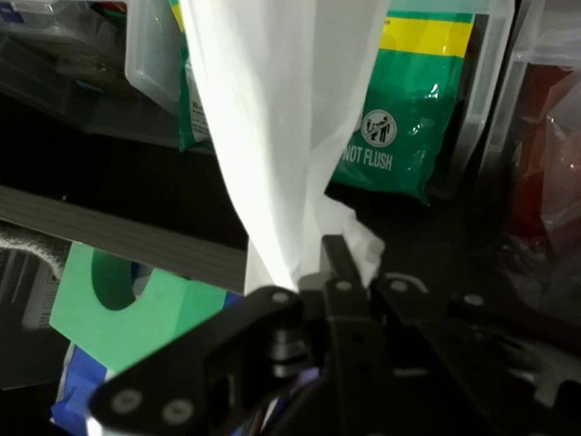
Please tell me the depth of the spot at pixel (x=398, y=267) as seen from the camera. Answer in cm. About 53.7 cm.
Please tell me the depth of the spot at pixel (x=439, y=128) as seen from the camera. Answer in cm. About 34.0 cm.
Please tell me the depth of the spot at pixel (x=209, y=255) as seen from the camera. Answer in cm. About 26.7 cm.
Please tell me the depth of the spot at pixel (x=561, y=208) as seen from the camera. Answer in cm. About 33.5 cm.
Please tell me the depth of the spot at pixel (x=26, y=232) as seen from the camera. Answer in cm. About 37.1 cm.
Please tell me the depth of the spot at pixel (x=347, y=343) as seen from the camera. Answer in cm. About 9.5 cm.
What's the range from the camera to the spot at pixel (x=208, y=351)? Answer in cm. About 9.5 cm.
